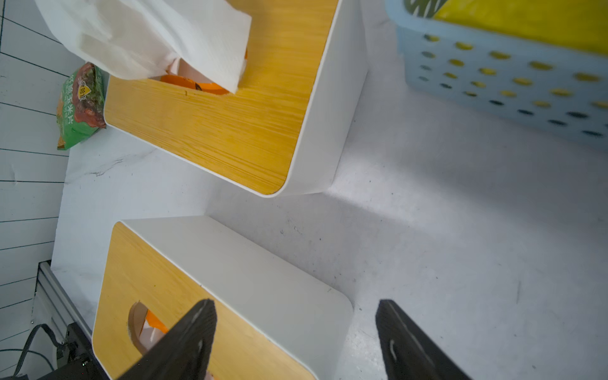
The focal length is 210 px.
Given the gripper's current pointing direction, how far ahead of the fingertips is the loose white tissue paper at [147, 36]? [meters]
0.096 meters.
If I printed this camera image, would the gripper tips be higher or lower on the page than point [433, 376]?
Higher.
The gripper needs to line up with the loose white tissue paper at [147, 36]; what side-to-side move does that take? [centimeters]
Left by 9.4 centimeters.
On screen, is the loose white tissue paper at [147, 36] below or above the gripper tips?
Above.
